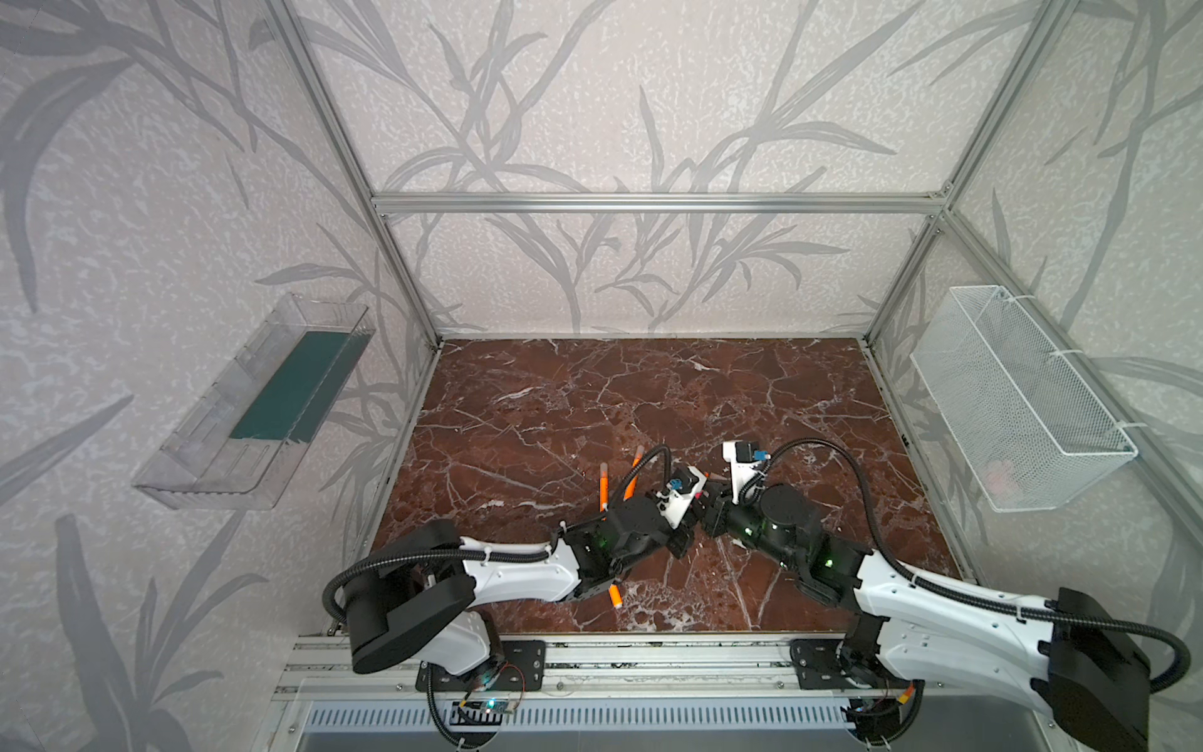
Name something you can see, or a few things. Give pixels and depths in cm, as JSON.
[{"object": "white wire mesh basket", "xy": [1035, 440], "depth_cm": 63.5}, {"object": "green circuit board", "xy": [492, 705], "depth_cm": 71.9}, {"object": "aluminium front rail", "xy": [579, 670], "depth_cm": 76.3}]
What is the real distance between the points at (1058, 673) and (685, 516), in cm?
41.7
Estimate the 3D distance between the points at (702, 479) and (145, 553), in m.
0.70
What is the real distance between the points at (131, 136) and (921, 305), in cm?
138.4
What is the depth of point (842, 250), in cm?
109.0
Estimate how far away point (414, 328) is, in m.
1.20
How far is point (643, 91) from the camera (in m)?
0.83
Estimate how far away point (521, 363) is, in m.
1.19
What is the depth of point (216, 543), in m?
0.64
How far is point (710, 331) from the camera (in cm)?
128.3
